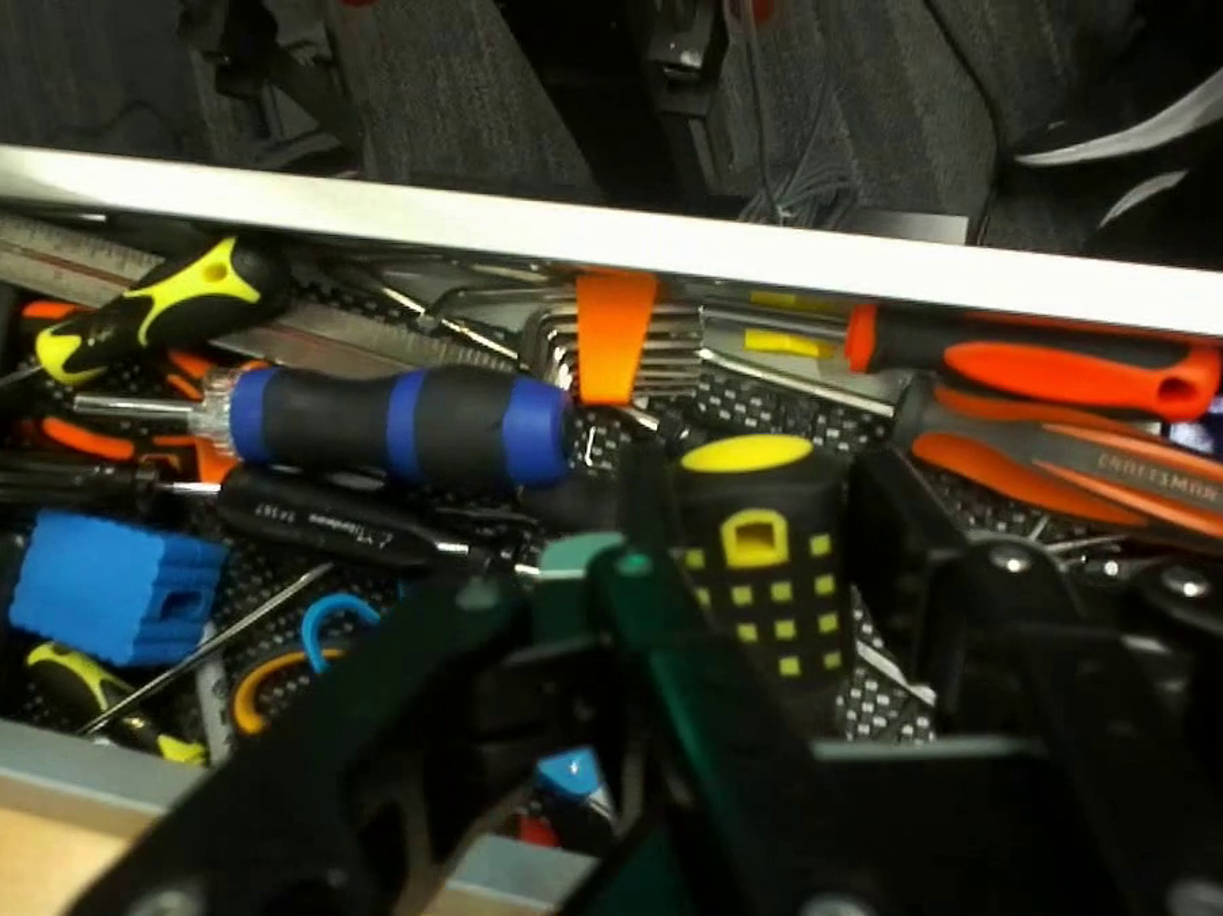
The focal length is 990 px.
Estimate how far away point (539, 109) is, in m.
1.237
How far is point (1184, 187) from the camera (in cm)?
85.7
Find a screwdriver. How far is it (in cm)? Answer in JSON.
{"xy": [217, 289], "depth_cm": 33.8}
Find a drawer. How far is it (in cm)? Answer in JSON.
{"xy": [25, 768], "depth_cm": 28.6}
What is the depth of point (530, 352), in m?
0.353
